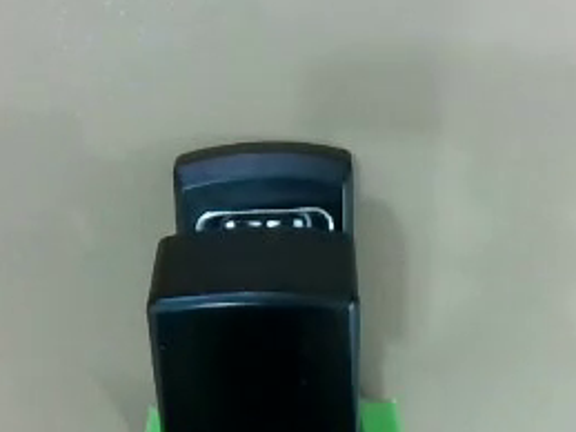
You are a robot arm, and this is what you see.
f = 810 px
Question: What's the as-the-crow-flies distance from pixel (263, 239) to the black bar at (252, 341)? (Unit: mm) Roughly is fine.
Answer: 16 mm

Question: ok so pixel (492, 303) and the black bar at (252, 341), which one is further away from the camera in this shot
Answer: Pixel (492, 303)

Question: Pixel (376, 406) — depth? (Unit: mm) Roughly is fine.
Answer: 138 mm

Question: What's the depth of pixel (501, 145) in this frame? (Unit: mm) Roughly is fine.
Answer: 146 mm

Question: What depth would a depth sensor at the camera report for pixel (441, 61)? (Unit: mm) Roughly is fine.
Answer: 142 mm

